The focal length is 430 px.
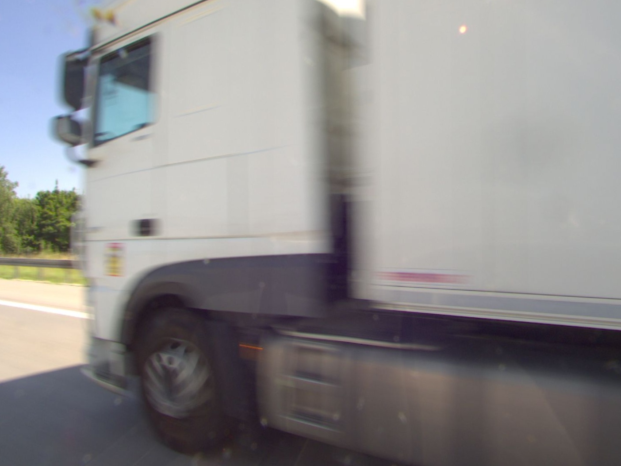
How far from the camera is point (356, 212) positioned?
224 cm

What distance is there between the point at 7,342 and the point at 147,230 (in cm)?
494

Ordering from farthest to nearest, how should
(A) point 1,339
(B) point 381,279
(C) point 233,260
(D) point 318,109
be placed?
(A) point 1,339 > (C) point 233,260 > (D) point 318,109 > (B) point 381,279

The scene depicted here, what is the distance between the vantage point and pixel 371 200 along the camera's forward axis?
219 centimetres

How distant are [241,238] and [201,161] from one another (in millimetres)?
620

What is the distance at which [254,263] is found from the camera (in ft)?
8.56

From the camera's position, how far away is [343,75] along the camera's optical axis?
2.30 meters

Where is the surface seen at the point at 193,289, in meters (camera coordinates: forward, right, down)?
(2.94, -0.77, 0.36)

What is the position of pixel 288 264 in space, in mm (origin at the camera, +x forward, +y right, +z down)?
(2456, -124, 169)

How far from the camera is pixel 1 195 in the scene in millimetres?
58783

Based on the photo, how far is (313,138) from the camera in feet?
7.89

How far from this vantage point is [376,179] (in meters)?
2.16

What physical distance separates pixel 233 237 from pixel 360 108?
1.09m

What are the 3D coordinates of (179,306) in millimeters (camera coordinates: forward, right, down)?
(3004, -881, 480)

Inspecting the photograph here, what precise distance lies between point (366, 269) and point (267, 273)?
668mm

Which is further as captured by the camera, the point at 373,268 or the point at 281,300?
the point at 281,300

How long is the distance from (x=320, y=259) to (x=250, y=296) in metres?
0.51

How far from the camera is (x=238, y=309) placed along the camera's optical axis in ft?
8.76

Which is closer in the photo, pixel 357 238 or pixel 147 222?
pixel 357 238

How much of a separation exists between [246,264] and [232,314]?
424 mm

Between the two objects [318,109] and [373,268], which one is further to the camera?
[318,109]

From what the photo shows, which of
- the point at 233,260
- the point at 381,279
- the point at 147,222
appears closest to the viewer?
the point at 381,279

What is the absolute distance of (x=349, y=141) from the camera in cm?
226
